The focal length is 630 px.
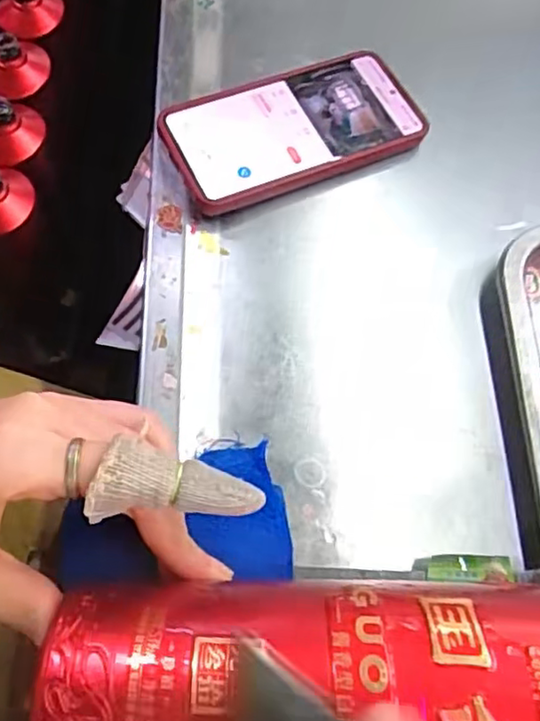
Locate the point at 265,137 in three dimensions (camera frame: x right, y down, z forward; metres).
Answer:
(-0.006, -0.145, 0.410)

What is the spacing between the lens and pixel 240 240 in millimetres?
404

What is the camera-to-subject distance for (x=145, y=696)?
0.194 m

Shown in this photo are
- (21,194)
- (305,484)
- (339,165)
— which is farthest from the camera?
(21,194)

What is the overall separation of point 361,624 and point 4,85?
660mm

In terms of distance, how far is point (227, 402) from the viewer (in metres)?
0.356

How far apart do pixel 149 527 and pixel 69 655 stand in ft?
0.167

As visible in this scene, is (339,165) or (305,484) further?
(339,165)

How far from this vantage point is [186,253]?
384 mm

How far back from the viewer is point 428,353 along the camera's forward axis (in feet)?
4.628

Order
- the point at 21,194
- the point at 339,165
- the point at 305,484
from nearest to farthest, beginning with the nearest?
the point at 305,484 → the point at 339,165 → the point at 21,194

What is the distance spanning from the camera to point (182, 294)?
36.8 centimetres

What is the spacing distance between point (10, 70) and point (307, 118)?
397mm

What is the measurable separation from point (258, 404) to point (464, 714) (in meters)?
0.195

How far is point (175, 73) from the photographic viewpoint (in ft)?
1.439

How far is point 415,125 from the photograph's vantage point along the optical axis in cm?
43.5

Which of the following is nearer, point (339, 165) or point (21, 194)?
point (339, 165)

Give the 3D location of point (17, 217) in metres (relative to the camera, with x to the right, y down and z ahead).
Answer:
(-0.249, -0.141, 0.588)

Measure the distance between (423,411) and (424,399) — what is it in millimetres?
26

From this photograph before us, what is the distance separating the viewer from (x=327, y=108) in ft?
1.411

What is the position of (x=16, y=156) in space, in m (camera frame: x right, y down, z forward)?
(-0.261, -0.210, 0.614)

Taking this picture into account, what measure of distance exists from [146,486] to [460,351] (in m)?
1.235
